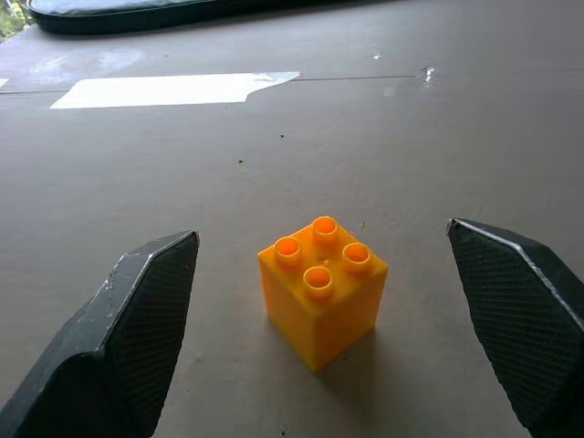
What's the distance to the cube at pixel (320, 290) from the camera position (cm)? Just the number.
10.5
For this image, is the camera closer to the spot at (250, 396) or not, when compared with the spot at (315, 82)? Answer yes or no.
yes
Tell me which of the spot at (248, 126) and the spot at (71, 295) sits nearer to the lens.
spot at (71, 295)
From where this photo was taken, how far away is the spot at (303, 353) (cm)? Just the number.
12.7
Find which of the spot at (263, 136) and the spot at (67, 57) lies farther from the camera.
spot at (67, 57)
